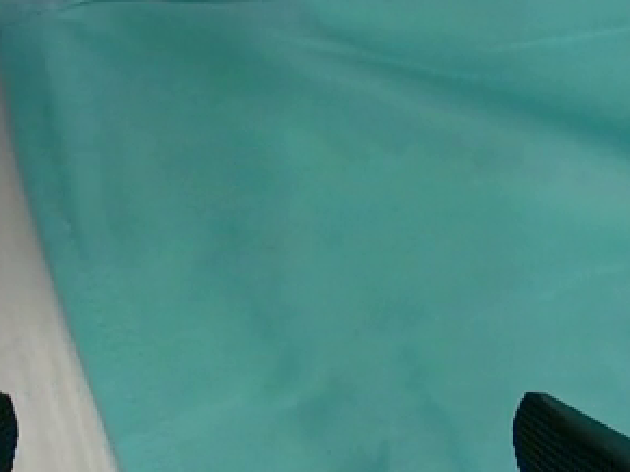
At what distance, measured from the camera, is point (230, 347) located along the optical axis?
9.45 inches

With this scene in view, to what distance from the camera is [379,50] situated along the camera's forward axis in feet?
0.77

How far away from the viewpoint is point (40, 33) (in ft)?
0.68

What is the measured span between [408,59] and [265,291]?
0.244 ft

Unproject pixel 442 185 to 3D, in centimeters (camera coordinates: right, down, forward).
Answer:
(3.7, -1.4, 25.1)

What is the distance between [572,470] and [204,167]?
5.31 inches

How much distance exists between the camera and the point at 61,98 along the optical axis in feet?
0.69

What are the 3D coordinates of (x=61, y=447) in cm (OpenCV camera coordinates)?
(-7.1, 5.9, 23.1)

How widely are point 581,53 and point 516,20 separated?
24mm

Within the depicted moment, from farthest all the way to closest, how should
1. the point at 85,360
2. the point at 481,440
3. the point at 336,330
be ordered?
the point at 481,440 → the point at 336,330 → the point at 85,360

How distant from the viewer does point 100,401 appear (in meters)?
0.23

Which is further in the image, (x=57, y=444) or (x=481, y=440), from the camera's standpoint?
(x=481, y=440)

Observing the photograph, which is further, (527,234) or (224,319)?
(527,234)

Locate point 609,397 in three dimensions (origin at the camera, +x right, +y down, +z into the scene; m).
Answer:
(0.099, 0.055, 0.287)

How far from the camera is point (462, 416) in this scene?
270 mm

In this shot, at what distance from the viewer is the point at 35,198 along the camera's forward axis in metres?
0.21

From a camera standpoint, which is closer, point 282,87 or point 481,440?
point 282,87

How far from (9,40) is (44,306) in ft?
0.22

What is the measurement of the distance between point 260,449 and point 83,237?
83mm

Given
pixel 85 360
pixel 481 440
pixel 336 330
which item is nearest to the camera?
pixel 85 360

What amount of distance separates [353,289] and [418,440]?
0.185 feet

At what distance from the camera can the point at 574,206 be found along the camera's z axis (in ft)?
0.87

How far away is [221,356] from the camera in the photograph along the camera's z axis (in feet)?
0.79
